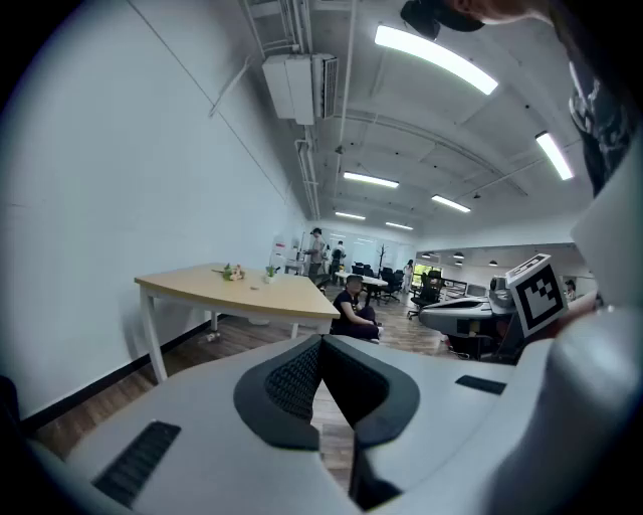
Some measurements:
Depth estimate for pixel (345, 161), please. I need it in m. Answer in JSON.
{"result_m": 3.78}
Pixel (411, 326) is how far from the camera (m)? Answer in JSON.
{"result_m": 2.55}
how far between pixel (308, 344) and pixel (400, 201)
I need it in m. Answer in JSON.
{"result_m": 6.12}
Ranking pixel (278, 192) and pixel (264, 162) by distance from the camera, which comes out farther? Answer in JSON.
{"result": "pixel (278, 192)"}
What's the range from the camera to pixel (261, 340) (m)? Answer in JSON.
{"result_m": 1.51}
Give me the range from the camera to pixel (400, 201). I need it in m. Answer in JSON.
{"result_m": 4.99}
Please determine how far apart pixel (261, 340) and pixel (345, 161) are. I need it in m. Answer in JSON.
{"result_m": 4.50}
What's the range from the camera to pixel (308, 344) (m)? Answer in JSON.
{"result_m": 0.09}
